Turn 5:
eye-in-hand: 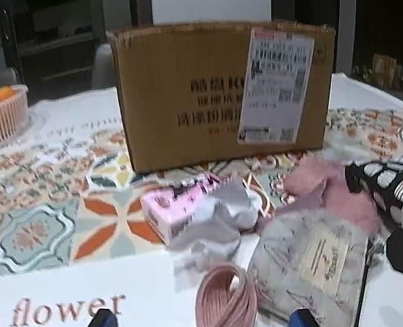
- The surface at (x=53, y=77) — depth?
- It's 307.2 cm away.
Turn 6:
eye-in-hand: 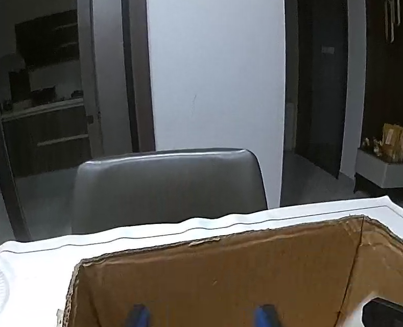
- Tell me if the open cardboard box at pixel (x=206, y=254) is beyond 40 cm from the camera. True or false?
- false
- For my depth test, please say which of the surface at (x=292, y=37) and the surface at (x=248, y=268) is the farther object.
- The surface at (x=292, y=37).
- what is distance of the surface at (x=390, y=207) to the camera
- 57.6 cm from the camera.
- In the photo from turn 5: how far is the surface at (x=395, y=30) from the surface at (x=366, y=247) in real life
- My estimate is 297.2 cm.
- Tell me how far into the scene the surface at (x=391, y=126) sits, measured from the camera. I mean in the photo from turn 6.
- Roughly 211.7 cm from the viewpoint.
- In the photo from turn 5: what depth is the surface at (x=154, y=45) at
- 27.2 cm or so.
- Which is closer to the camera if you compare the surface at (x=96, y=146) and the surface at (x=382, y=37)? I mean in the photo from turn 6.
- The surface at (x=96, y=146) is nearer.
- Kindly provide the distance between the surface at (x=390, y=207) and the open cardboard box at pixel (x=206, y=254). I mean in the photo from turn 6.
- Somewhere around 54.3 cm.
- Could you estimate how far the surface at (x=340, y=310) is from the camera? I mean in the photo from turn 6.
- I'd say 26.2 cm.
